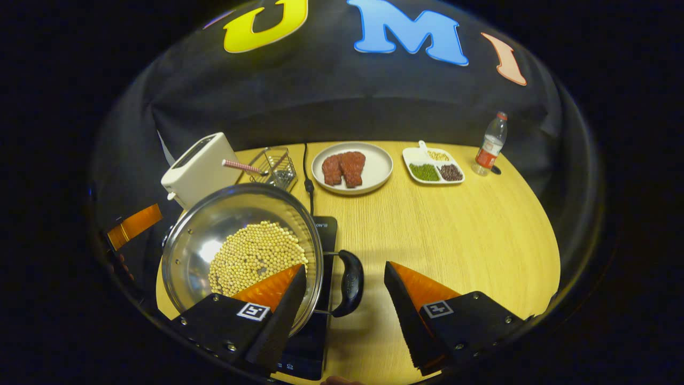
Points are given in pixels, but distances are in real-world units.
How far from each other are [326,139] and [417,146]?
0.333 metres

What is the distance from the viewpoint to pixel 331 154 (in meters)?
0.519

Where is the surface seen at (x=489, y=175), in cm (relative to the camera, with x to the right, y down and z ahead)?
(52.1, -8.5, 43.8)

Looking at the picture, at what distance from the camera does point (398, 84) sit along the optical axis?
39.2cm

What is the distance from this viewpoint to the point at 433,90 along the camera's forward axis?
1.256 feet

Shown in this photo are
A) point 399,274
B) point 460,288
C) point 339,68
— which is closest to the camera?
point 399,274

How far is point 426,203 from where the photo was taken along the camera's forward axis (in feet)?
1.281

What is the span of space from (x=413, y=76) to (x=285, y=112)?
439 millimetres

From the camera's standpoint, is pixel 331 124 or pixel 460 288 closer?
pixel 460 288

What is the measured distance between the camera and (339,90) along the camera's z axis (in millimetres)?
428

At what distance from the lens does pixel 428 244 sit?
31.7 centimetres

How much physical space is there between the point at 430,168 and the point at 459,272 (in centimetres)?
33.5

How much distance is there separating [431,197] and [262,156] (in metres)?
0.578

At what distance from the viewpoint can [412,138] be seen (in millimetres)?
565

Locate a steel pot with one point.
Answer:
[203,235]

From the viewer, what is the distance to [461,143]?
539 millimetres

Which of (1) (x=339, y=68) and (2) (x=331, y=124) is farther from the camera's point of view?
(2) (x=331, y=124)

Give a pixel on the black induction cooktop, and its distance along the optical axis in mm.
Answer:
(327, 229), 322 mm

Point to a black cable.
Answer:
(309, 187)

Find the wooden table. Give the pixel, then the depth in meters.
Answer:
(454, 230), 0.331 meters

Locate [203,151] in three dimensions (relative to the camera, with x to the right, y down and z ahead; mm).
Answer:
(-348, -129, 305)

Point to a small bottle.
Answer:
(489, 144)
